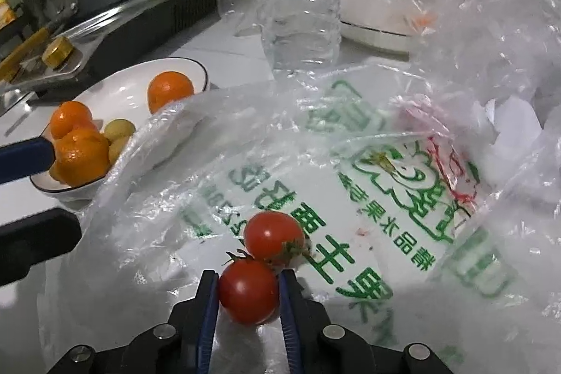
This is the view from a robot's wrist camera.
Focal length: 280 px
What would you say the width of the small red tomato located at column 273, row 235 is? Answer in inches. 1.1 inches
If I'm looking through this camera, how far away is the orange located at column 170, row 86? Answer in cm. Approximately 18.9 centimeters.
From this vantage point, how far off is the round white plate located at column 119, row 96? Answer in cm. I'd say 26.4 centimeters.
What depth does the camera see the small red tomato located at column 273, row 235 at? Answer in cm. I'd say 12.3 centimeters.
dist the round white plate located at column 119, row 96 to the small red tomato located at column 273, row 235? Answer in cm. Around 24.0 centimeters, point to point.
